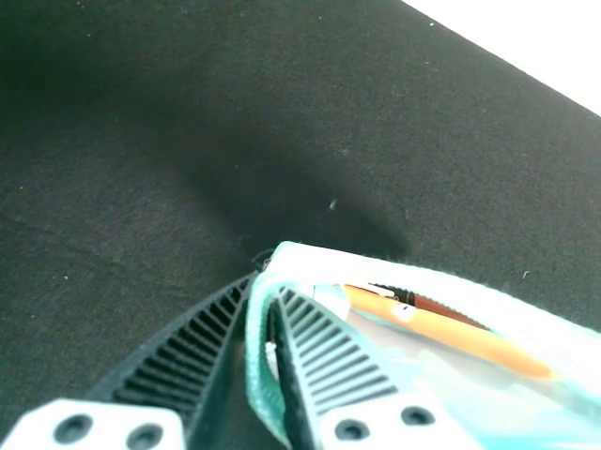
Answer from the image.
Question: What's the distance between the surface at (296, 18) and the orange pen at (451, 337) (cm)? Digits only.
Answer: 19.8

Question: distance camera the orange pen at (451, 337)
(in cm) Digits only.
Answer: 17.1

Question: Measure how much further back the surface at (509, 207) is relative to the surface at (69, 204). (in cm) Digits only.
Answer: 5.0

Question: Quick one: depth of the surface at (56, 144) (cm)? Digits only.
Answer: 23.4

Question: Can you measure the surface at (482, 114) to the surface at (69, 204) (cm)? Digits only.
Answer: 25.8

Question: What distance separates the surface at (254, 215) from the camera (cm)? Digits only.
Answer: 25.5

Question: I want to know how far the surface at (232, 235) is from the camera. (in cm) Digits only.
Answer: 25.3

